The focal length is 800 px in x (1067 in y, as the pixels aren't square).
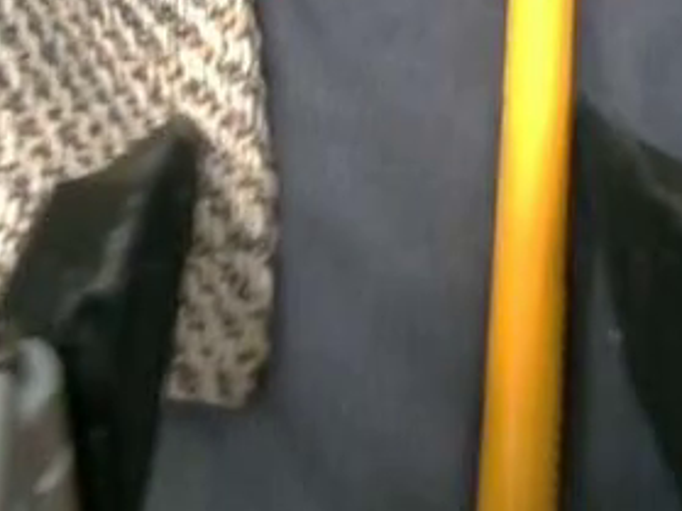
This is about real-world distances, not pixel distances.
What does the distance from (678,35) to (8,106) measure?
0.12 metres

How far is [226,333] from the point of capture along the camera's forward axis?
140 millimetres

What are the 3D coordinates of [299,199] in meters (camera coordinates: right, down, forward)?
(-0.008, -0.008, 0.144)

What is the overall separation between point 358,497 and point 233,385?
2.6 cm

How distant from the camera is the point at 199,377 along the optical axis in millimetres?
139

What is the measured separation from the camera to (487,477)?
13.1 cm

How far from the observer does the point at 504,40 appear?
0.14 metres

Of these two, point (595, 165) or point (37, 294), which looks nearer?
point (37, 294)

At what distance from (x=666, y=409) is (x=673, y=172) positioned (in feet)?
0.08

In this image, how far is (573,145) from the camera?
137 millimetres

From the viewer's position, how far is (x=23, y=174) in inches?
5.07

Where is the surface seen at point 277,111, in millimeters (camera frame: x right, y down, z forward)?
(-12, -20, 147)

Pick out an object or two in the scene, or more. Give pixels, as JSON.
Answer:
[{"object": "slim yellow plastic hanger", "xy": [534, 206]}]

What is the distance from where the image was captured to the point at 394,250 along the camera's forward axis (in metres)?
0.14

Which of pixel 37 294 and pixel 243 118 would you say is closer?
pixel 37 294

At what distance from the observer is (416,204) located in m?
0.14

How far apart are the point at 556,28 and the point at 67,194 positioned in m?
0.08
